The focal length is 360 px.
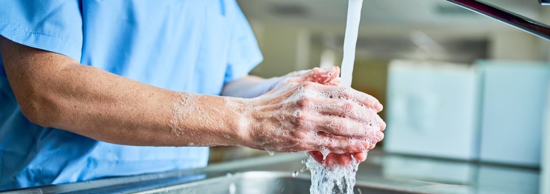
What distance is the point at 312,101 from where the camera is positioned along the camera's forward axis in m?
0.40

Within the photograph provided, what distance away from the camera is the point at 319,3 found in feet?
10.5

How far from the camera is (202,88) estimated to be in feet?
2.36

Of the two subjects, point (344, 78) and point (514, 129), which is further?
point (514, 129)

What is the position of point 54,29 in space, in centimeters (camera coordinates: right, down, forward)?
(-27, -8, 43)

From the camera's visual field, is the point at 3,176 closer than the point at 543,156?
Yes

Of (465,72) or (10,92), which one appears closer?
(10,92)

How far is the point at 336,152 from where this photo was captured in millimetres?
424

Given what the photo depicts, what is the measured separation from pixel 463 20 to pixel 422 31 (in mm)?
768

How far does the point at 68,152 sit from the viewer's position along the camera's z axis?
0.53 metres

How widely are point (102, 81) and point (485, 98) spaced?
1.81m

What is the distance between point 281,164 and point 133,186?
16.6 inches

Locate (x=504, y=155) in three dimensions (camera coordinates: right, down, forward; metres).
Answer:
(1.07, 0.27, 1.66)

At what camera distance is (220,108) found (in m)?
0.40

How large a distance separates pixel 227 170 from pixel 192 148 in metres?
0.09

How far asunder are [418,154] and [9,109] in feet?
5.46

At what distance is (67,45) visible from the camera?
441mm

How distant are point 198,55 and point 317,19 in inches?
140

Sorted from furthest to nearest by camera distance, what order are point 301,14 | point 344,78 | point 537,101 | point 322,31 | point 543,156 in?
point 322,31 → point 301,14 → point 537,101 → point 543,156 → point 344,78

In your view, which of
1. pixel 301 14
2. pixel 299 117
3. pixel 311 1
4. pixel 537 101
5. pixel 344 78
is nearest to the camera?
pixel 299 117

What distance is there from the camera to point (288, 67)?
4.94m

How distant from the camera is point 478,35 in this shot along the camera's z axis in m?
4.86

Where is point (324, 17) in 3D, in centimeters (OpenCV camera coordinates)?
(53, -87, 390)
